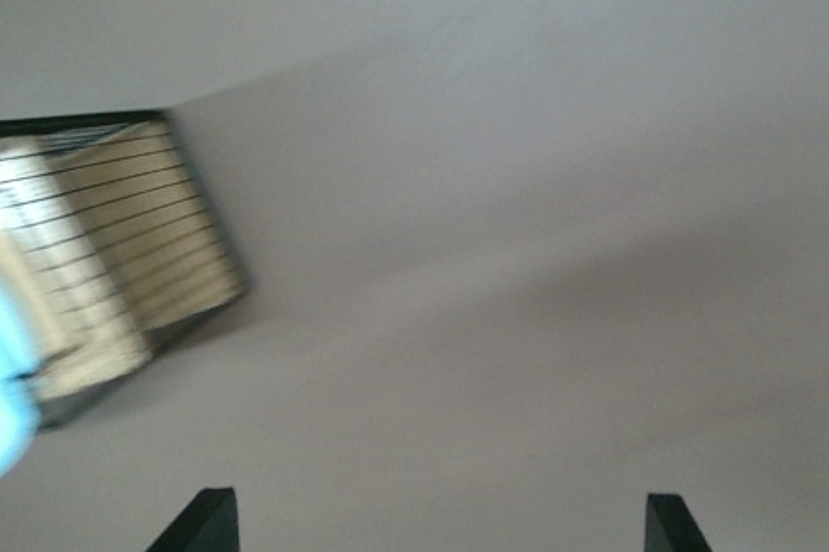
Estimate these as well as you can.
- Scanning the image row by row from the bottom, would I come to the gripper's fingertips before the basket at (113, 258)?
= yes
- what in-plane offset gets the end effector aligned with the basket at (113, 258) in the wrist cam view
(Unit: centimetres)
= left: 22.4, up: 2.9
